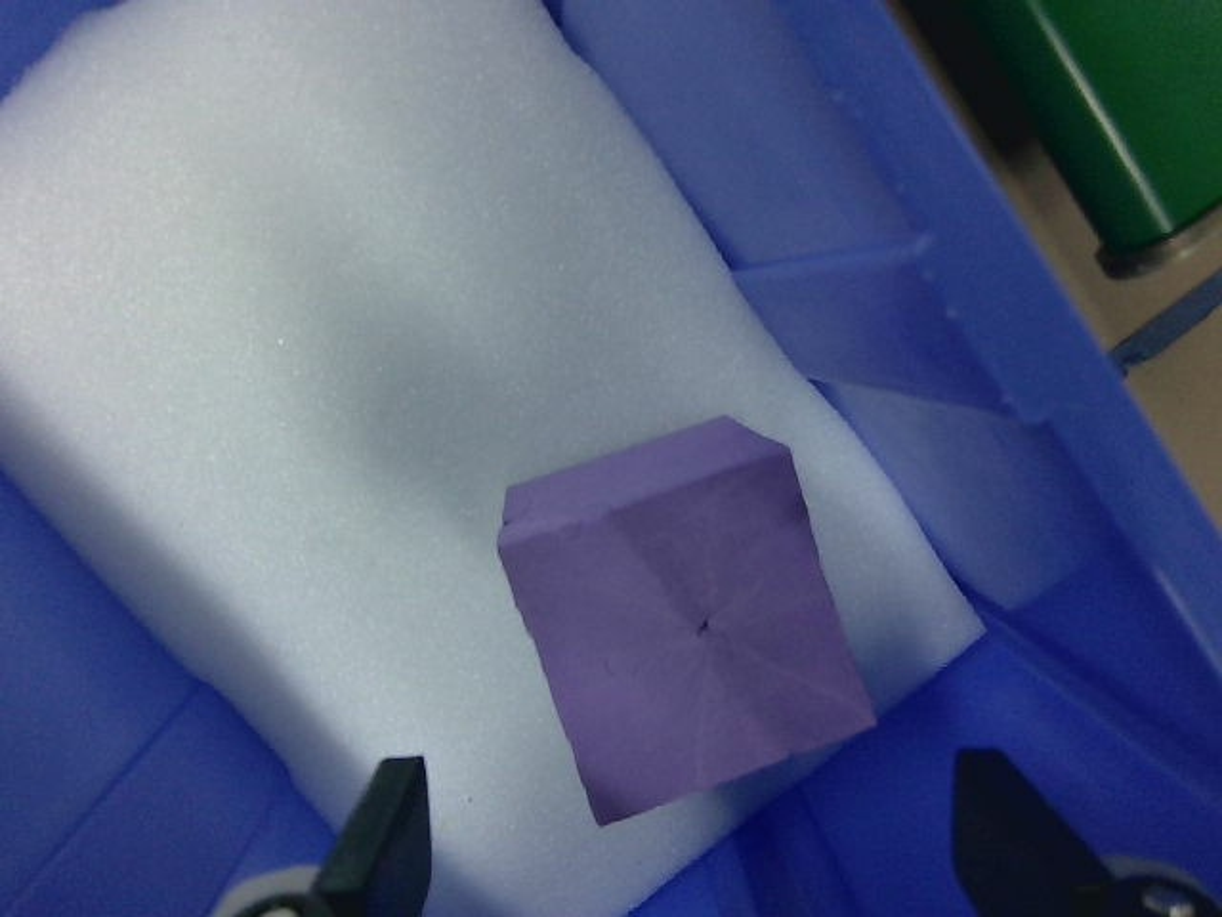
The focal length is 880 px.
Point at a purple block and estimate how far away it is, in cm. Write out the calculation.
Location: (688, 614)
Edge pixels: (543, 662), (819, 563)
Apparent size = sqrt((819 - 543)**2 + (662 - 563)**2) = 293 px
Actual size ~ 5.7 cm
Distance = focal length * actual size / apparent size = 880 * 5.7 / 293 = 17.1 cm
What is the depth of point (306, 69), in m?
0.204
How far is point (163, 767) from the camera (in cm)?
19.6
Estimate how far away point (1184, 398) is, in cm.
26.3
